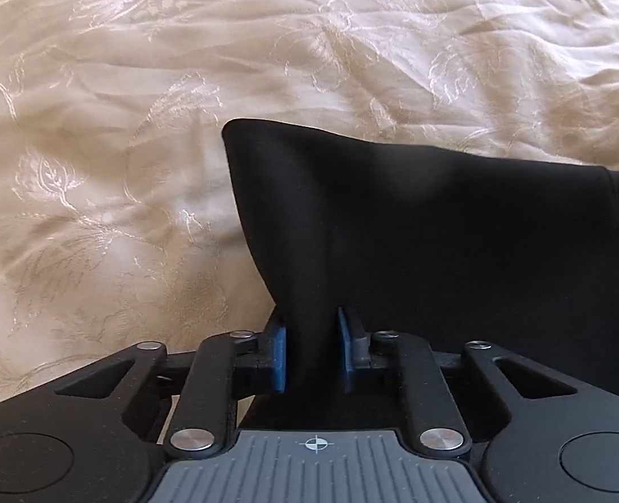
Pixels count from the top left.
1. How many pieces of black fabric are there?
Just one
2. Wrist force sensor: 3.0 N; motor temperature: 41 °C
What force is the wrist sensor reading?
The wrist force sensor reads 3.0 N.
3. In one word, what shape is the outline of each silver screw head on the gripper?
Round
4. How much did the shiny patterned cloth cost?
Can't tell from the photo
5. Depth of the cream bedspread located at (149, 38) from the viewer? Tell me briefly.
I'd estimate 9.6in.
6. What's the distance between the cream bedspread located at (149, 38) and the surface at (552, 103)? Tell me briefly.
My estimate is 10.9in.
